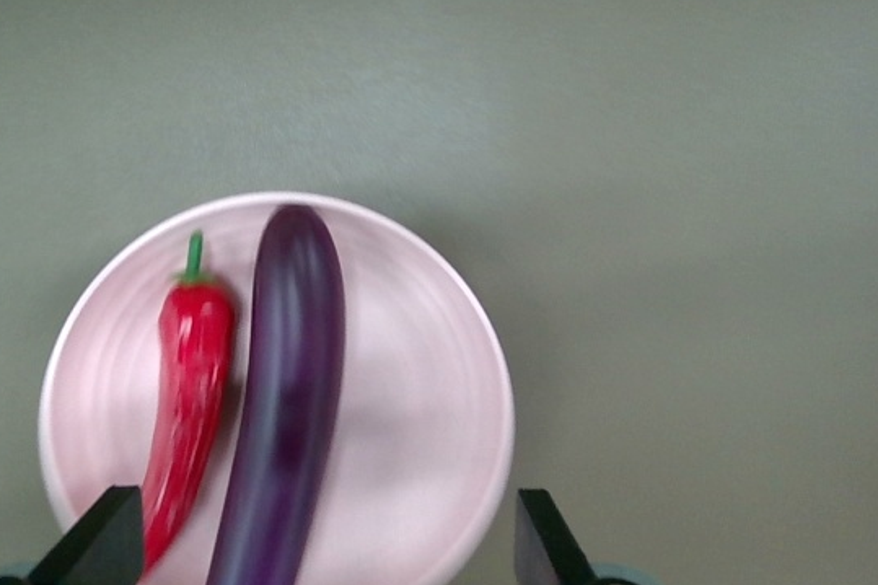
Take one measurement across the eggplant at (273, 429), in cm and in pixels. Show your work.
Physical size ≈ 3.7 cm
Edges: (240, 424), (330, 439)
Size in pixels = √((330 - 240)² + (439 - 424)²) = 91 px
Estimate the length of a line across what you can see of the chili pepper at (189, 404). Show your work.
Physical size ≈ 2.6 cm
Edges: (158, 401), (219, 407)
Size in pixels = √((219 - 158)² + (407 - 401)²) = 61 px
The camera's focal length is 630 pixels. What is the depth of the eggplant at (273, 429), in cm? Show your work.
Distance = focal length · physical size / size in pixels = 630 · 3.7 / 91 = 25.6 cm
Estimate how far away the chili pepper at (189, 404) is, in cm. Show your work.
Distance = focal length · physical size / size in pixels = 630 · 2.6 / 61 = 26.9 cm
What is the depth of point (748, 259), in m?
0.304
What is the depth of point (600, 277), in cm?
29.8
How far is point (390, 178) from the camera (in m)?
0.286
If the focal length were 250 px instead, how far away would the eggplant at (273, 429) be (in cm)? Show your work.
Distance = focal length · physical size / size in pixels = 250 · 3.7 / 91 = 10.2 cm
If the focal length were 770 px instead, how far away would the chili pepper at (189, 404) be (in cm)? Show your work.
Distance = focal length · physical size / size in pixels = 770 · 2.6 / 61 = 32.8 cm
